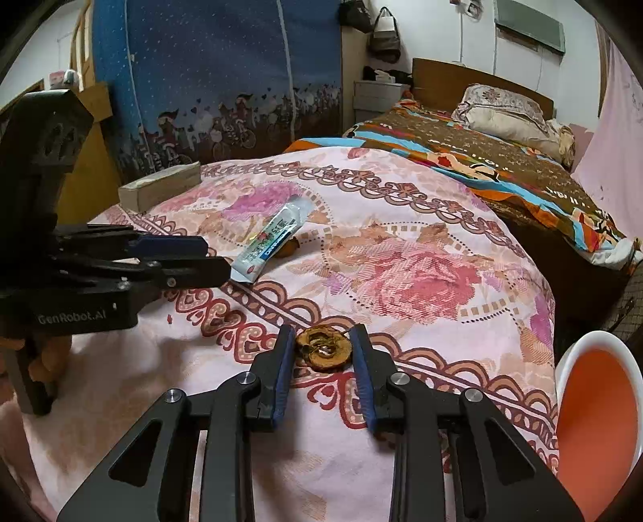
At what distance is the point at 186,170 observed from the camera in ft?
1.068

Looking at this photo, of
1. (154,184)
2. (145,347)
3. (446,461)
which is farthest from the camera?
(154,184)

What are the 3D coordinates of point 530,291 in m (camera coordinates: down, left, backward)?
(0.017, -0.156, -0.132)

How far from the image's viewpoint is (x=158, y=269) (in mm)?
99

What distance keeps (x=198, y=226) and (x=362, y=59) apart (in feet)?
7.887

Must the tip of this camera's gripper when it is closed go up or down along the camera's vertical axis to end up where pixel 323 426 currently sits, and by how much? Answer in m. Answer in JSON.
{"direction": "down", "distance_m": 0.024}

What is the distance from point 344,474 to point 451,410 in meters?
0.045

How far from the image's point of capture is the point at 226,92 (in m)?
0.744

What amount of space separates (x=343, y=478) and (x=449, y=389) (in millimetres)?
58

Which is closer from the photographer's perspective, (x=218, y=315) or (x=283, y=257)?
(x=218, y=315)

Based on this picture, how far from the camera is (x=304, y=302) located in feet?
0.475

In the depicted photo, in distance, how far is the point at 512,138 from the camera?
3.812 ft

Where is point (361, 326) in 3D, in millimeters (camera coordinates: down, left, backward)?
(28, -20, -116)

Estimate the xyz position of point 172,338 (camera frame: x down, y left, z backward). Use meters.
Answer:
(0.041, 0.086, -0.123)

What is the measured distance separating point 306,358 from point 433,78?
252.3cm

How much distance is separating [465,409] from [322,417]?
0.053 m

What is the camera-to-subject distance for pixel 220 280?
5.35 inches

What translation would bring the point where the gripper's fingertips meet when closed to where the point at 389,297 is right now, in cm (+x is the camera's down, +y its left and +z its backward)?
(-1.9, -4.1, -1.5)

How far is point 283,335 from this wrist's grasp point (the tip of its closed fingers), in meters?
0.029

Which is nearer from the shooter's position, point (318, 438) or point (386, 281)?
point (318, 438)

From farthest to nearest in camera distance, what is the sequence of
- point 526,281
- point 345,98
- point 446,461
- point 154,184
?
point 345,98 → point 154,184 → point 526,281 → point 446,461

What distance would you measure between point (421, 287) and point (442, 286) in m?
0.014

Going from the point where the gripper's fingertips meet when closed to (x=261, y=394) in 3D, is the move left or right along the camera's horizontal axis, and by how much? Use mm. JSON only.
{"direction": "left", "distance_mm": 20}

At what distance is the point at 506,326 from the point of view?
113 millimetres

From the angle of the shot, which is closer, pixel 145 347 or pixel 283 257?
pixel 145 347

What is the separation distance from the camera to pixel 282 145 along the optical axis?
3.825 ft

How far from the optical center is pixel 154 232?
20.9 cm
